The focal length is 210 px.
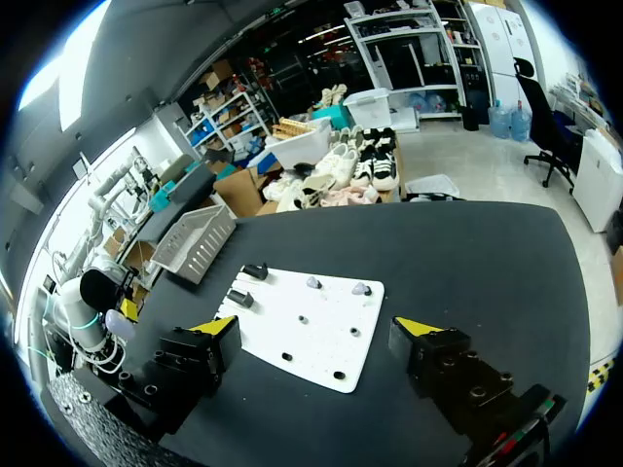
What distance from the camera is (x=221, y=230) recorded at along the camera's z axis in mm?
544

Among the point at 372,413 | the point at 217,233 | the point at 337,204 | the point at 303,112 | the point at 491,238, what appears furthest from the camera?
the point at 303,112

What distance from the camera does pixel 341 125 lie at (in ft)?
4.041

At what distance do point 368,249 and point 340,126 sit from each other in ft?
4.014

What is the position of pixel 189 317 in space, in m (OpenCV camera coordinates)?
(-0.307, 0.178, 0.407)

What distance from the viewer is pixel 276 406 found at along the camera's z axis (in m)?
0.215

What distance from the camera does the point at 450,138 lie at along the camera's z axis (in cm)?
182.3

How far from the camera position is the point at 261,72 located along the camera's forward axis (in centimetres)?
255.6

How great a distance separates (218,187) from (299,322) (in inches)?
65.79

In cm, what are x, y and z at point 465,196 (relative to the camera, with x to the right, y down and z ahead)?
(115.3, -37.3, 124.5)

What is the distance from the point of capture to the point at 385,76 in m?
1.924

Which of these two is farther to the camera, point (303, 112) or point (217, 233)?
point (303, 112)

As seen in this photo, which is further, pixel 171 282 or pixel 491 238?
pixel 171 282

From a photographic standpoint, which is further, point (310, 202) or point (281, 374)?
point (310, 202)

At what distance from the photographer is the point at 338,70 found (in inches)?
92.98

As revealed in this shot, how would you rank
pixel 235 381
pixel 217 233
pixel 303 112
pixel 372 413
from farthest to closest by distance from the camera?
pixel 303 112, pixel 217 233, pixel 235 381, pixel 372 413

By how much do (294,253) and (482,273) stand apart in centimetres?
33.4

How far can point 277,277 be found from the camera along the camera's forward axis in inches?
14.36

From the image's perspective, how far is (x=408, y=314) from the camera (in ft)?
0.778

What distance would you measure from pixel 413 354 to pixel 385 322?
0.608 ft

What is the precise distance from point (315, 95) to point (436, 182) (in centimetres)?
272.8

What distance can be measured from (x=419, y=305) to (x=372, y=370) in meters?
0.102

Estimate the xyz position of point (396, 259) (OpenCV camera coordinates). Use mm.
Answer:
(124, 23, 299)
